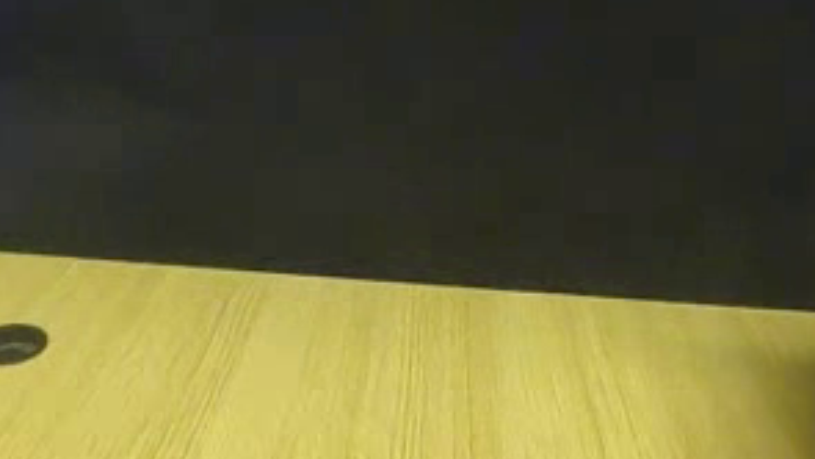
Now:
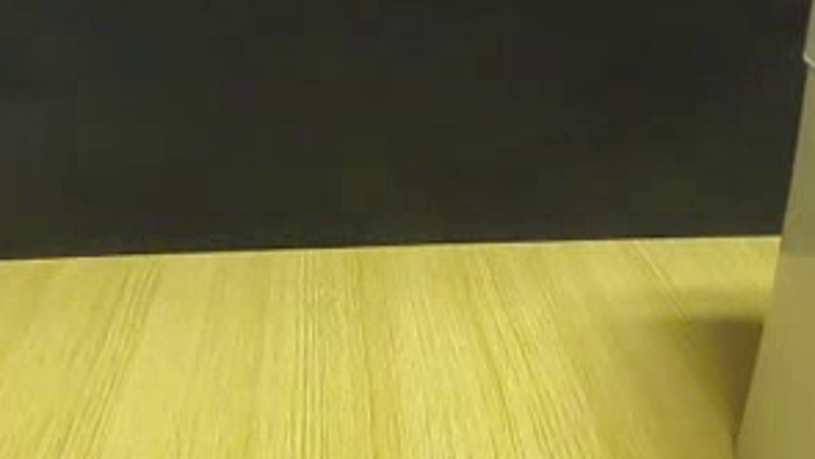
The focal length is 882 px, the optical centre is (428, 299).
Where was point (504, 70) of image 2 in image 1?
[638, 121]
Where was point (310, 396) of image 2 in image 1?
[410, 430]
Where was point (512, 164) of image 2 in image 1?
[634, 216]
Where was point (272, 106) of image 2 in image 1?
[403, 135]
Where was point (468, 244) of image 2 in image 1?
[578, 292]
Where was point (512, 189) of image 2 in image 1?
[630, 241]
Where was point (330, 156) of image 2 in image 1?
[454, 191]
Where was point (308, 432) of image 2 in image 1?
out of view
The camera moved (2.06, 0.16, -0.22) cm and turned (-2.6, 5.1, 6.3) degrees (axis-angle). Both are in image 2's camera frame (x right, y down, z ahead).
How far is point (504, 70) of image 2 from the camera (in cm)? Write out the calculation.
In image 1: (638, 121)
Lens distortion: too large to triangulate
Estimated depth ~ 53.1 cm
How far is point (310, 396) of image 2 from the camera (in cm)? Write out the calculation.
In image 1: (410, 430)
Lens distortion: too large to triangulate
Estimated depth ~ 48.0 cm
